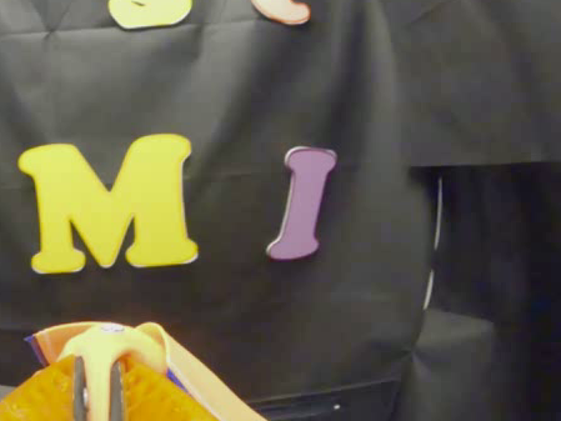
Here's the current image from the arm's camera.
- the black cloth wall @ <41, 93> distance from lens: 69.0 centimeters
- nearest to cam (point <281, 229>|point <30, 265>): point <30, 265>
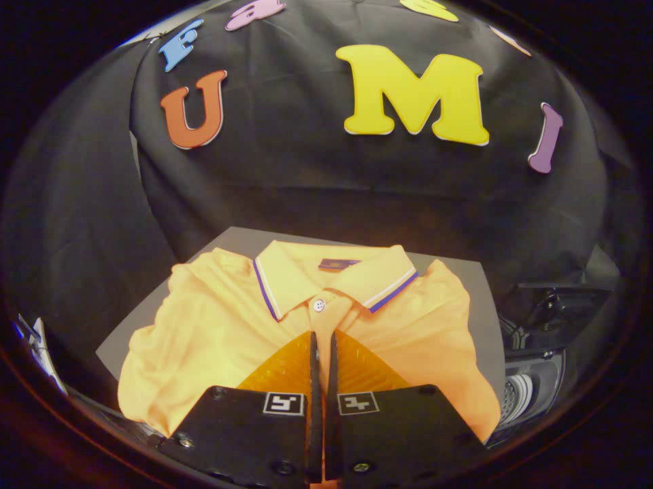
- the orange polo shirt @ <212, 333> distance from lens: 13.9 centimeters
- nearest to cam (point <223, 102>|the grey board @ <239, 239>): the grey board @ <239, 239>
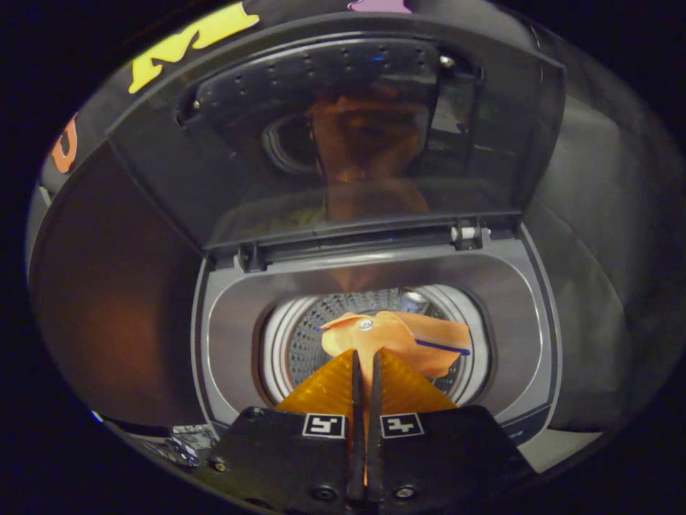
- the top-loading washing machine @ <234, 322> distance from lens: 23.8 centimeters
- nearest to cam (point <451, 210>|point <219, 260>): point <451, 210>
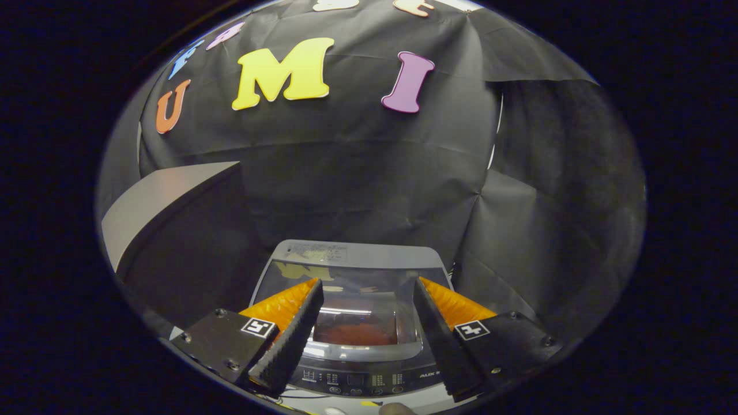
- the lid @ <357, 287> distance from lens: 30.8 centimeters
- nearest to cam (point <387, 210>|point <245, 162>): point <245, 162>
